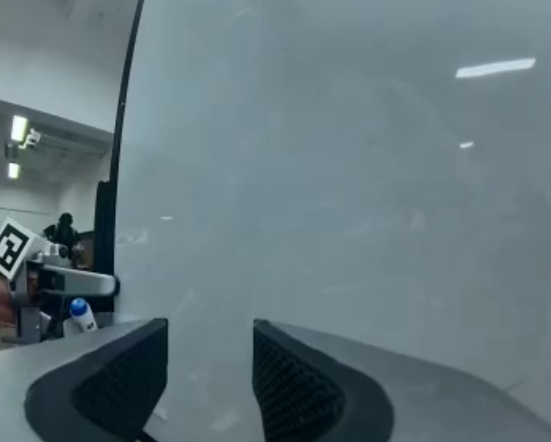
Determine whether the surface at column 100, row 32 or the surface at column 29, row 43 is closer to the camera.
The surface at column 29, row 43

Determine whether the surface at column 81, row 76 or the surface at column 326, row 124 is closer to the camera.
The surface at column 326, row 124

Determine whether the surface at column 322, row 230 or the surface at column 81, row 87 is closer to the camera.
The surface at column 322, row 230

dist the surface at column 326, row 124 to the surface at column 81, row 87? No need to be exact.
About 242 centimeters

How far are the surface at column 322, row 230 and the surface at column 29, row 43 from each other? No need to be exact.
About 262 centimeters

What's the depth to the surface at column 60, row 26? No need to be exact.
About 120 centimeters

